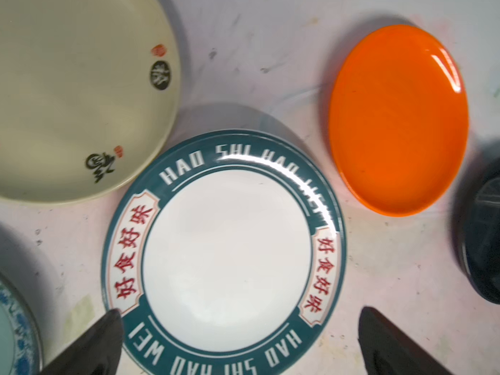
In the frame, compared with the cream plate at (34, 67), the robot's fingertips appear lower.
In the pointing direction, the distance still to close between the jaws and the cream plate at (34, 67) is 4.0 in.
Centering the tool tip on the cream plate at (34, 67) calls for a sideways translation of 5.1 in to the left.
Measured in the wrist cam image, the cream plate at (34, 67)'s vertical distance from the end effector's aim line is 3.0 in up.
